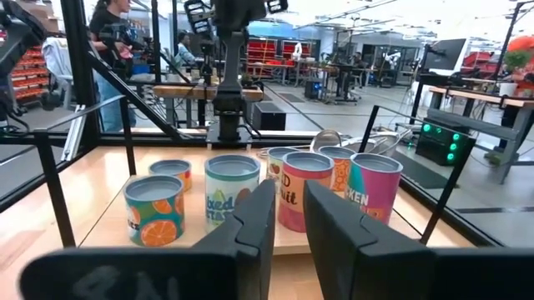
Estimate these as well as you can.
Straight-line distance, gripper fingertips to the can at column 375, row 169? No need to be exact.
Approximately 281 mm.
Based on this wrist cam shot, is the black bar at column 51, row 173 left of where the TCP is now? Answer yes or no.
Yes.
What's the approach distance from the fingertips to the teal tin at column 154, row 192? No need to be exact.
Approximately 174 mm.
Report the distance the black bar at column 51, row 173 lies ahead of the fingertips along the gripper's heading. No need to be exact.
Approximately 121 mm.
